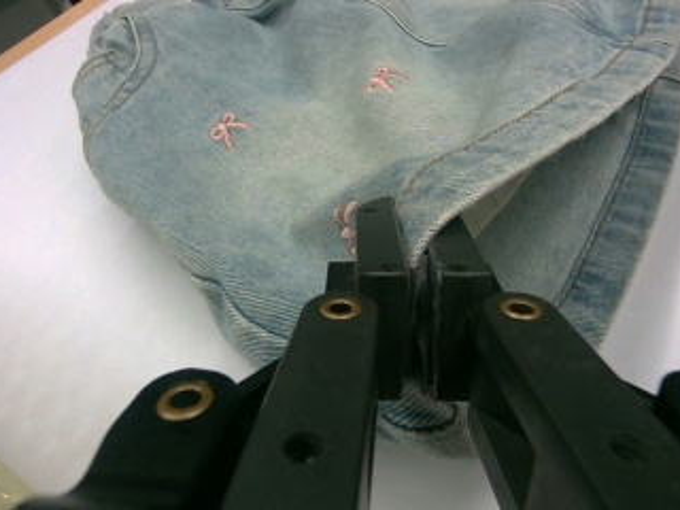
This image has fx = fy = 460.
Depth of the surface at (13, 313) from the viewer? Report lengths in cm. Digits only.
21.3
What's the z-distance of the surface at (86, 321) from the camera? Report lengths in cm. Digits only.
20.0
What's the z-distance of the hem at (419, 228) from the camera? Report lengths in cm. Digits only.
9.8
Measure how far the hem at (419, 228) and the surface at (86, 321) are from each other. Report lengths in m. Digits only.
0.164
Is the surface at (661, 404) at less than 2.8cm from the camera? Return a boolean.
false
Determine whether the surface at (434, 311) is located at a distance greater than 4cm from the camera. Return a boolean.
true
